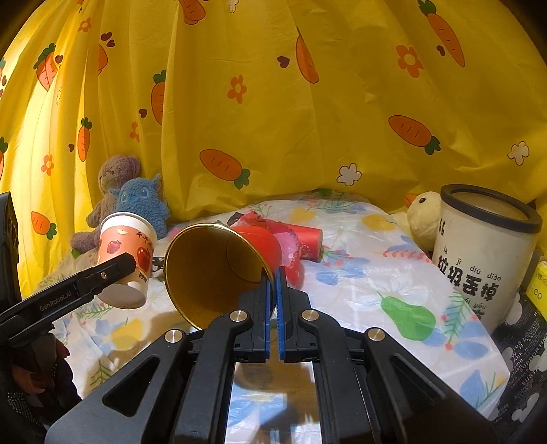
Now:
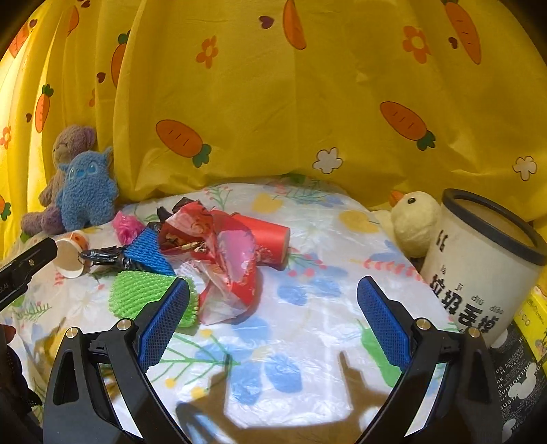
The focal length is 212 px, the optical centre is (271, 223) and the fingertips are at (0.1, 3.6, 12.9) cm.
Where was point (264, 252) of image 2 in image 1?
[304, 249]
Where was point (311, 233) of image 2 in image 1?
[339, 234]
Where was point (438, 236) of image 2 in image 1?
[439, 224]
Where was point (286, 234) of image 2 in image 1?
[320, 234]
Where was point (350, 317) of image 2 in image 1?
[372, 291]
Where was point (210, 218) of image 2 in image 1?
[264, 223]
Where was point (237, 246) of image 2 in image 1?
[284, 243]
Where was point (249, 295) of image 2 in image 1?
[295, 276]
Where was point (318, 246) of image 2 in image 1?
[346, 244]
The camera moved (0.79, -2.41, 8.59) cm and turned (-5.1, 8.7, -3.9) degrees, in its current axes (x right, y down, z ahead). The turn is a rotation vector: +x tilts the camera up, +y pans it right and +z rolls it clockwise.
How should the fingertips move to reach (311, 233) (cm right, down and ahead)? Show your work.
In image 1: (339, 234)
Lens distortion: too large to triangulate
Estimated depth ≈ 34.3 cm
Right of the camera = (x − centre x) × depth ÷ focal length = (311 − 271) × 34.3 ÷ 212 = 6.5 cm
Down from the camera = (y − centre y) × depth ÷ focal length = (233 − 223) × 34.3 ÷ 212 = 1.6 cm
From the fingertips = (right, down, depth) − fingertips = (6.5, 1.6, 34.3) − (0.1, 3.6, 12.9) = (6.4, -2.0, 21.4) cm
Would closing now pinch that exact spot? no
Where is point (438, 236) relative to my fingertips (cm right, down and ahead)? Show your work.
In image 1: (439, 224)
Lens distortion: too large to triangulate
Estimated depth ≈ 22.1 cm
Right of the camera ≈ 22.6 cm
Down from the camera ≈ 1.7 cm
From the fingertips = (right, down, depth) − fingertips = (22.6, 1.7, 22.1) − (0.1, 3.6, 12.9) = (22.5, -1.9, 9.2) cm
Would closing now pinch that exact spot? no
